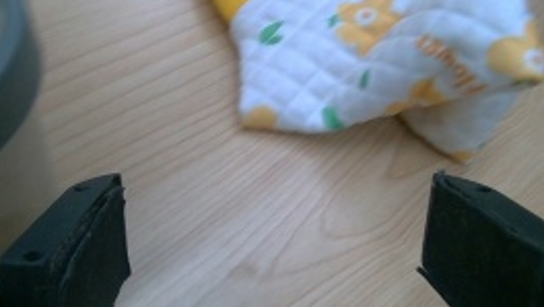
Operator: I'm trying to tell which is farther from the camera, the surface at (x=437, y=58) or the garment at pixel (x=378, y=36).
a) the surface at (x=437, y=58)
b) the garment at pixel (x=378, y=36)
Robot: b)
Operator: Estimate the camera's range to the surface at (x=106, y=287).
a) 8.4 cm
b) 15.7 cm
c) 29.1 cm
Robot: a)
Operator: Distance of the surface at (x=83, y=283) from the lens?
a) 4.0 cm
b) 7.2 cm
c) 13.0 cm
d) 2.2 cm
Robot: b)
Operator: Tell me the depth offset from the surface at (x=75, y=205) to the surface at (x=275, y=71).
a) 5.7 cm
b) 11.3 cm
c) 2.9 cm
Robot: b)
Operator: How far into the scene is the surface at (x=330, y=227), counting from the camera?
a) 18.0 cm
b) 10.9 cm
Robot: a)
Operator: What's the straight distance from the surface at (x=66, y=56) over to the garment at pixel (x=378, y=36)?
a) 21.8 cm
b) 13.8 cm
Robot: b)
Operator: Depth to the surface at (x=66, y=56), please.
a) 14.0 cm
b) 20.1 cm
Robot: b)
